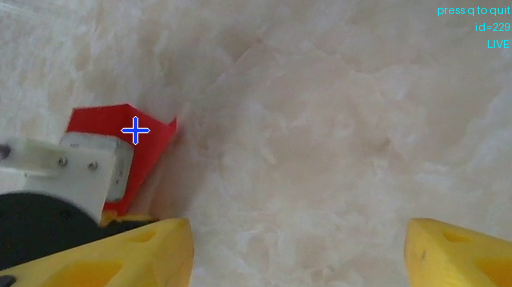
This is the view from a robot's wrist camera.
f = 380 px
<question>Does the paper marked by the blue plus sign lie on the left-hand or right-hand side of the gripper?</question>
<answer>Left</answer>
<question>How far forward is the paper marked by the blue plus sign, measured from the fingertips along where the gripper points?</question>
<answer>21.0 cm</answer>
